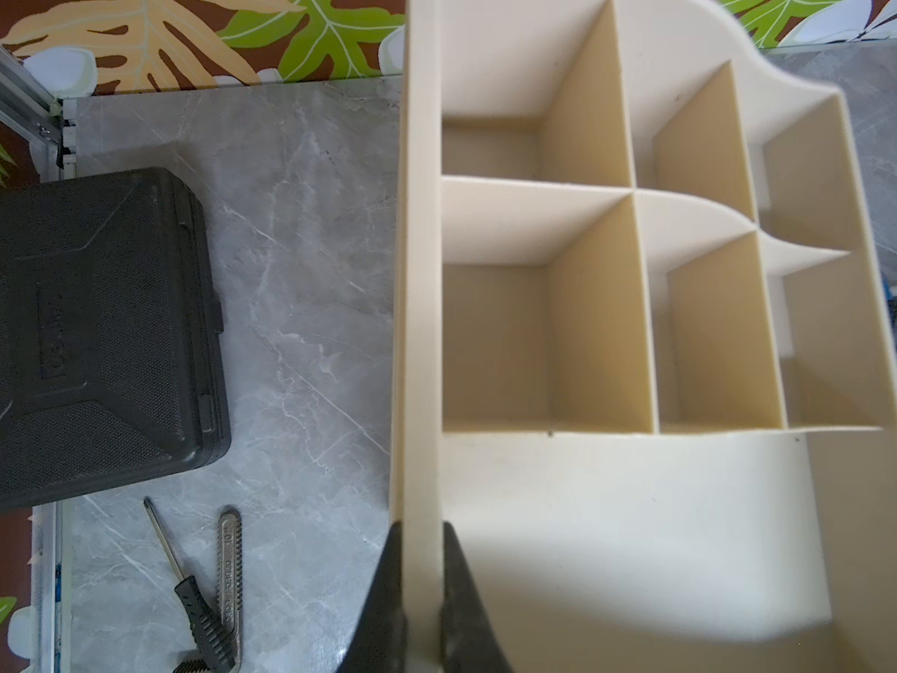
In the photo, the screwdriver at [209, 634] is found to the left of the gripper.
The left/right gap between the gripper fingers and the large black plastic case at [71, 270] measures 0.266 m left.
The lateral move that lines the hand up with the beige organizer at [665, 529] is 0.103 m right.
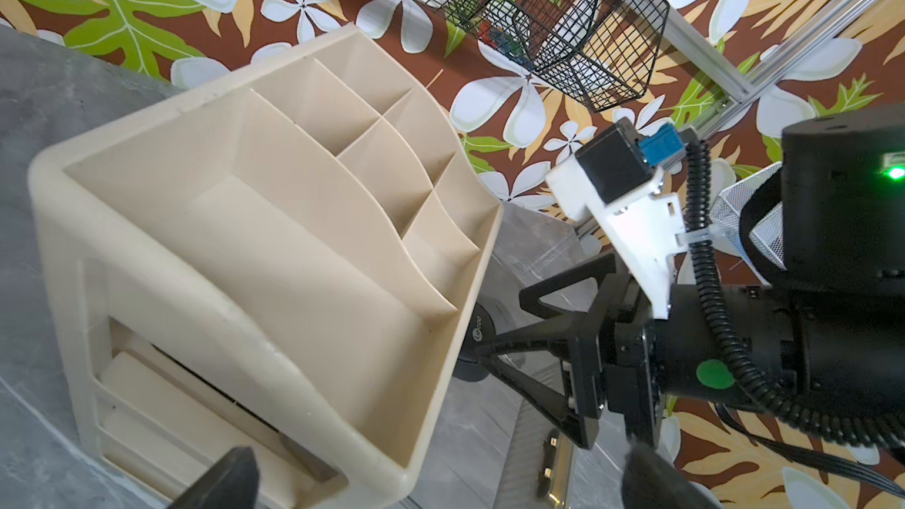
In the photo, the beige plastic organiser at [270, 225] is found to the left of the gripper.
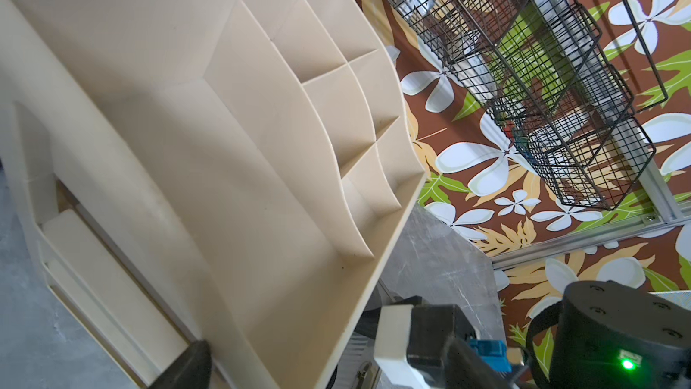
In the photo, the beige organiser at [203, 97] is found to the left of the gripper.
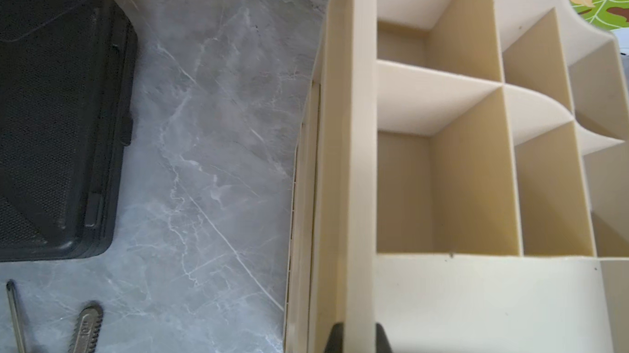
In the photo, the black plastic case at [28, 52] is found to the left of the gripper.
